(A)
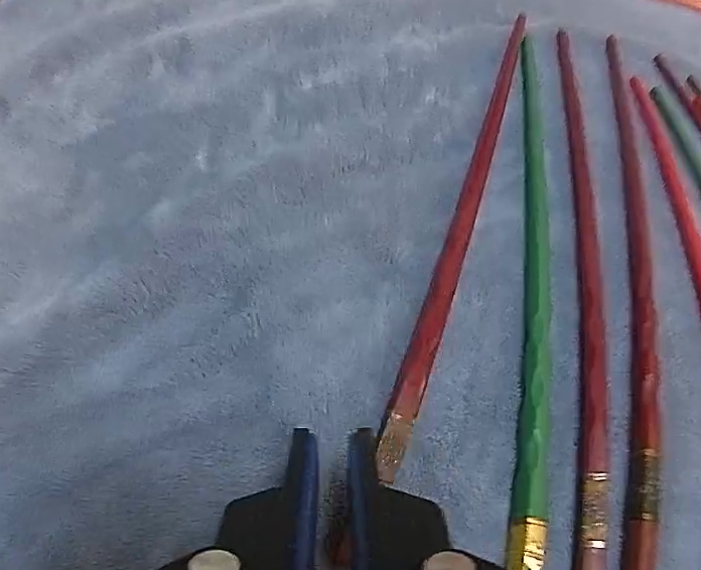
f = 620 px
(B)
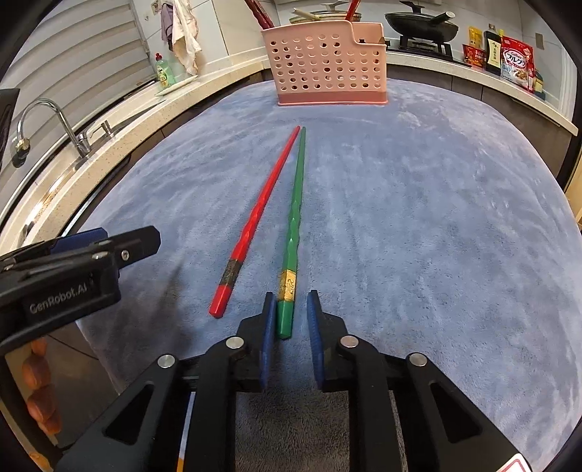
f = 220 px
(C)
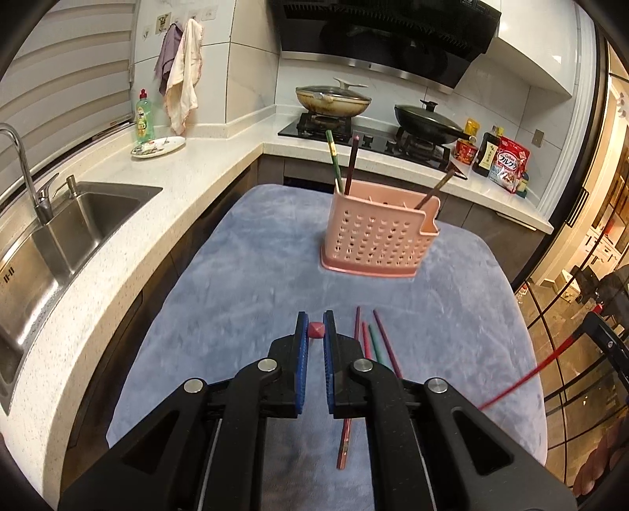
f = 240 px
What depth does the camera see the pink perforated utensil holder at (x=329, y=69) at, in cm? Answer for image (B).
26.3 cm.
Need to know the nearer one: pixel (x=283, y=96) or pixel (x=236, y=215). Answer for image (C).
Pixel (x=236, y=215).
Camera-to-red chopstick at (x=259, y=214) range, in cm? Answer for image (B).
17.1 cm.
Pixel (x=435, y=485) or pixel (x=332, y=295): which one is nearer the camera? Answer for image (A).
Pixel (x=435, y=485).
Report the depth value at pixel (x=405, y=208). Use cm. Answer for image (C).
32.9 cm.
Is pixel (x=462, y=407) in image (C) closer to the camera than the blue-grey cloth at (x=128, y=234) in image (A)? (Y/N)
Y.
